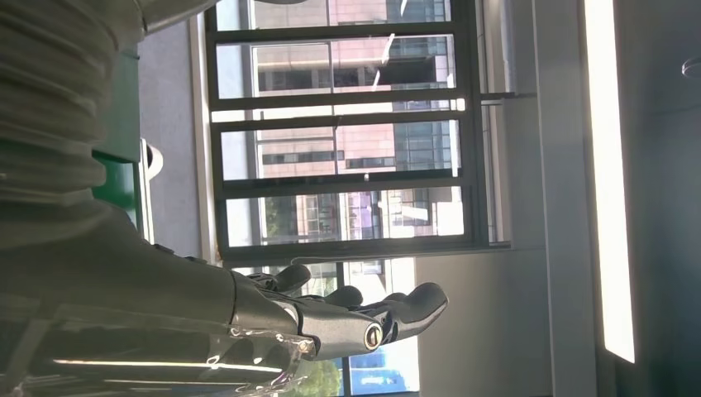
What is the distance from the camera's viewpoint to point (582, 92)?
6.194 feet

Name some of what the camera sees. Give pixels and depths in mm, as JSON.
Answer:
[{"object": "bright vertical light strip", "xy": [610, 182], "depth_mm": 1243}, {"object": "plain white wall", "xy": [496, 331], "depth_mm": 1992}]

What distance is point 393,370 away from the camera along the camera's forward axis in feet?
6.924

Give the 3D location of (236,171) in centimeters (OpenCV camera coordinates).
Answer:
(-68.1, -19.1, 215.3)

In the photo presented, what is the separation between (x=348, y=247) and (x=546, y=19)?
166.8 cm

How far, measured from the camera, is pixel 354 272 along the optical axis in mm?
2138

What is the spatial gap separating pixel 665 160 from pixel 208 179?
2.336 meters

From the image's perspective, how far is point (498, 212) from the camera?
2057mm

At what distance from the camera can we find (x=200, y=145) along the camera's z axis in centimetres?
198.1

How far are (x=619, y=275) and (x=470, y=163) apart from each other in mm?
1003

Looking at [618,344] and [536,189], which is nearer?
[618,344]

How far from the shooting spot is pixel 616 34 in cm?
119.1

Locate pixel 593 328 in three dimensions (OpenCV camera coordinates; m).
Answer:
(1.300, 0.668, 1.874)

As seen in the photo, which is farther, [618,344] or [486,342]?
[486,342]

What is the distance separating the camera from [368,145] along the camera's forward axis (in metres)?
2.140

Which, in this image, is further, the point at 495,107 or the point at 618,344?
the point at 495,107

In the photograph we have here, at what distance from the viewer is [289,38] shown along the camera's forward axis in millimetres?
2161

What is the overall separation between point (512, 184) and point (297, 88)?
1.393 metres
